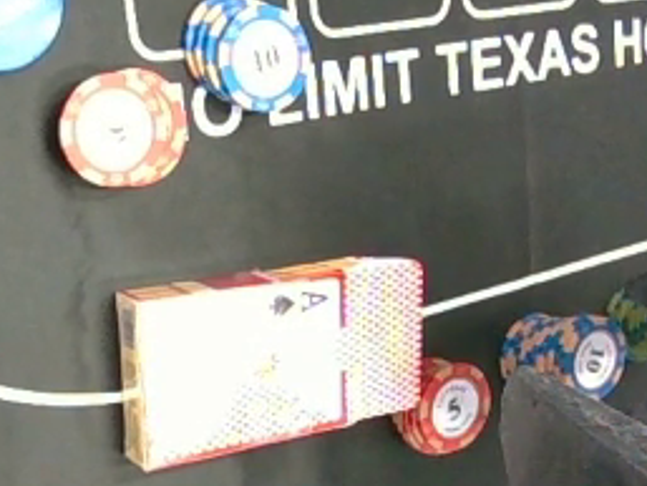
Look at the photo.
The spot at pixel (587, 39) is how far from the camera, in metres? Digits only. 0.485
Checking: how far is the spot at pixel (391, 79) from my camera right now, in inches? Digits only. 16.7
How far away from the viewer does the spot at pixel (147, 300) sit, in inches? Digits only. 13.9
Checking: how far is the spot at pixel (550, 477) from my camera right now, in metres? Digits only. 0.126
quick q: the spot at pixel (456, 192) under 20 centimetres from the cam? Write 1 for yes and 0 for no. 0
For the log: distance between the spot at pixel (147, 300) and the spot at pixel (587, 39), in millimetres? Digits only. 258
